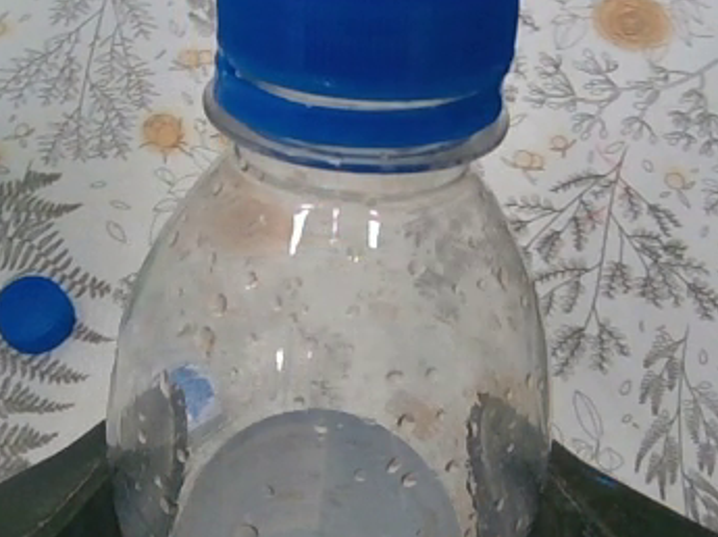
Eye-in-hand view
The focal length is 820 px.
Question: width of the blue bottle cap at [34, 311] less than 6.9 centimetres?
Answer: yes

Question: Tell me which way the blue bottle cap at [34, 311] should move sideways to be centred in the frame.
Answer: right

